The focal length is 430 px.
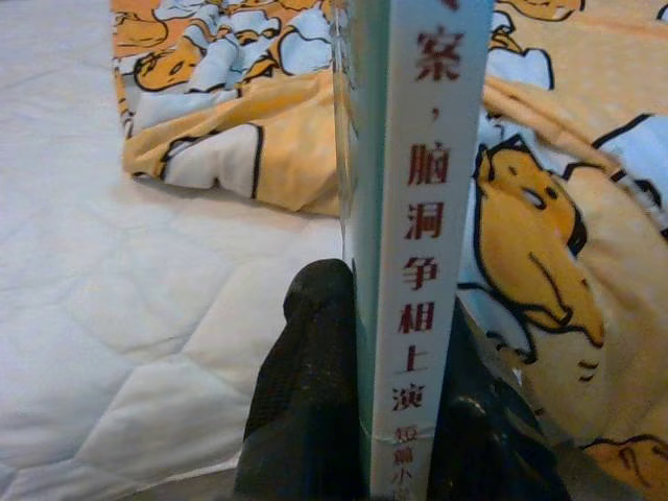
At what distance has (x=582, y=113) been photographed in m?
0.388

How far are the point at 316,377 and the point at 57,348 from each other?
1.146 ft

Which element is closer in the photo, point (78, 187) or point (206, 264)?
point (206, 264)

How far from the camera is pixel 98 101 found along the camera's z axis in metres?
0.572

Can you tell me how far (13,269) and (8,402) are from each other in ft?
0.402

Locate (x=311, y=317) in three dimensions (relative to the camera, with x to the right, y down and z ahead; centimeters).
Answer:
(-0.5, 1.1, 7.1)

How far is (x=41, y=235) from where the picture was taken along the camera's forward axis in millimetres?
401

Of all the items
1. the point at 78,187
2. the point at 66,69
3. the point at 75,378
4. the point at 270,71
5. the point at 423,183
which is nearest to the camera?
the point at 423,183

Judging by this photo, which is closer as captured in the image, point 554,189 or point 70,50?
point 554,189

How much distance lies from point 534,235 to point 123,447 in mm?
369

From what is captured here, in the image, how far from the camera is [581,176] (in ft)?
1.223

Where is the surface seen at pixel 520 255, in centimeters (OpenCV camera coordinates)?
(14.2, 0.3, 33.3)

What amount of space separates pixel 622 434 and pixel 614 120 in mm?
327

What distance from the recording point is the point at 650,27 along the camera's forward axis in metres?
0.538

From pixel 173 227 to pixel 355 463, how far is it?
36.5cm

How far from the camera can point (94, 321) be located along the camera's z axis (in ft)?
1.113

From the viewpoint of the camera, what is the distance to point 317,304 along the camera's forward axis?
0.243 feet

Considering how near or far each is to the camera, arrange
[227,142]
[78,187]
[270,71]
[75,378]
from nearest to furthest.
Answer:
[75,378]
[227,142]
[78,187]
[270,71]

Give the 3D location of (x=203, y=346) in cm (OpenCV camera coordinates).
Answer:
(-10.8, 7.5, 33.8)

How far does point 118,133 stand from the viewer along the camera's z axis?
0.508 meters

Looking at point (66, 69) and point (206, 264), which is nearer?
point (206, 264)

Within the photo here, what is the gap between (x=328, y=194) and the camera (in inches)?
14.58

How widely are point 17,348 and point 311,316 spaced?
14.21 inches
